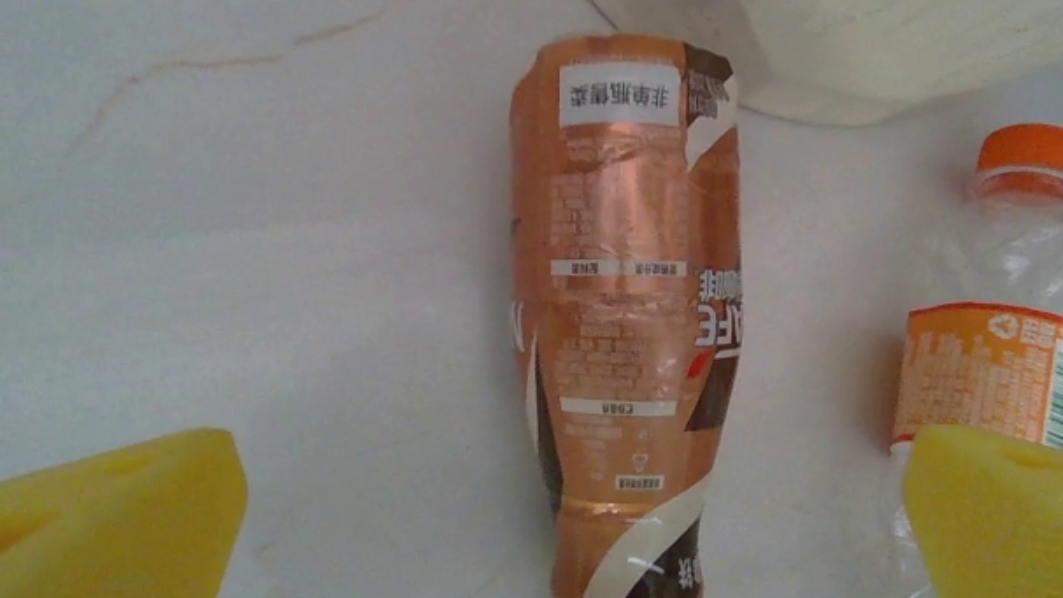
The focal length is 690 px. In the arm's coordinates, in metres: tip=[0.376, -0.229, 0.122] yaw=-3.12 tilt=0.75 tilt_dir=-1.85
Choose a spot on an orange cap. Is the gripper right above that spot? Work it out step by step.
Orange cap: at (1030, 144)
Where the gripper would land: (475, 427)
Error right in the picture ≈ 0.168 m
Error up in the picture ≈ 0.082 m
Picture right, in the arm's axes = (cos(yaw), sin(yaw)) = (cos(-3.12), sin(-3.12)) = (-1.000, -0.022)
Picture up, in the arm's axes = (-sin(yaw), cos(yaw)) = (0.022, -1.000)
Move = error right * picture right + error up * picture up = 0.168 * (-1.000, -0.022) + 0.082 * (0.022, -1.000) = (-0.166, -0.086) m
Target = tip + move = (0.376, -0.229) + (-0.166, -0.086) = (0.210, -0.315) m
Length of the move = sqrt((-0.166)^2 + (-0.086)^2) = 0.187 m
Lined up (within 0.02 m)? 0.187 >= 0.02, so no
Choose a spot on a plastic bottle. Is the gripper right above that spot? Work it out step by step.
Plastic bottle: at (625, 313)
Where the gripper would land: (475, 427)
Error right in the picture ≈ 0.025 m
Error up in the picture ≈ 0.025 m
Picture right, in the arm's axes = (cos(yaw), sin(yaw)) = (cos(-3.12), sin(-3.12)) = (-1.000, -0.022)
Picture up, in the arm's axes = (-sin(yaw), cos(yaw)) = (0.022, -1.000)
Move = error right * picture right + error up * picture up = 0.025 * (-1.000, -0.022) + 0.025 * (0.022, -1.000) = (-0.024, -0.026) m
Target = tip + move = (0.376, -0.229) + (-0.024, -0.026) = (0.352, -0.255) m
Length of the move = sqrt((-0.024)^2 + (-0.026)^2) = 0.035 m
Lined up (within 0.02 m)? 0.035 >= 0.02, so no
